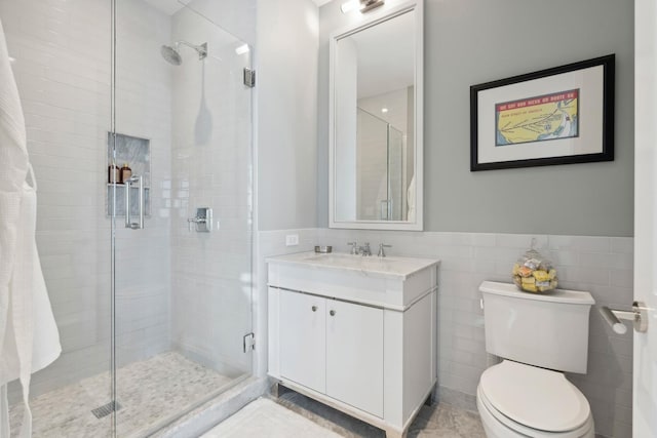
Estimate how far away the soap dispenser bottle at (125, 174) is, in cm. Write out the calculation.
Endpoints: (124, 163), (124, 183)
Actual size ≈ 12.9 cm
Size in the image = 183 - 163 = 20 px
Focal length ≈ 320 px
Distance = focal length · actual size / size in the image = 320 · 12.9 / 20 = 206.4 cm
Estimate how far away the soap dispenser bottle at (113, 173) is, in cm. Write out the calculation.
Endpoints: (113, 163), (113, 183)
Actual size ≈ 13.3 cm
Size in the image = 183 - 163 = 20 px
Distance = focal length · actual size / size in the image = 320 · 13.3 / 20 = 212.8 cm
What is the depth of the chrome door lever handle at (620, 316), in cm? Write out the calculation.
Endpoints: (599, 310), (648, 310)
Actual size ≈ 11.0 cm
Size in the image = 648 - 599 = 49 px
Distance = focal length · actual size / size in the image = 320 · 11.0 / 49 = 71.8 cm
